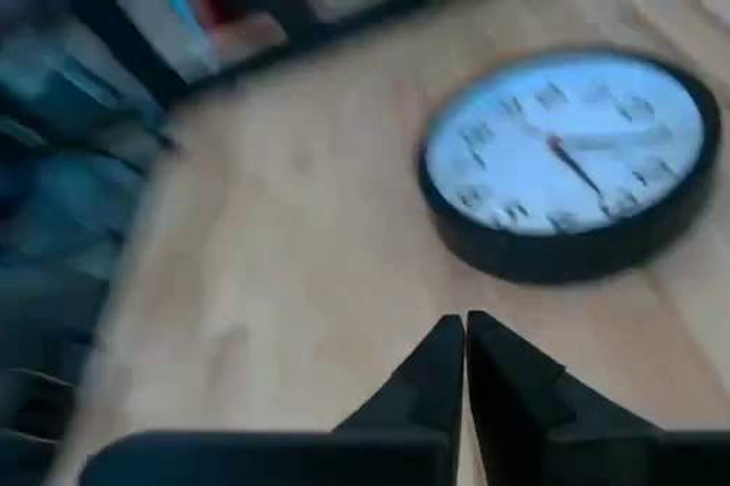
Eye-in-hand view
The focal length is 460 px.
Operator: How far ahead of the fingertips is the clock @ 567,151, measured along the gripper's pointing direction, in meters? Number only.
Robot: 0.246
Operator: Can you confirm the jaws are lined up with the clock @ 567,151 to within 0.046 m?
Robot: No.
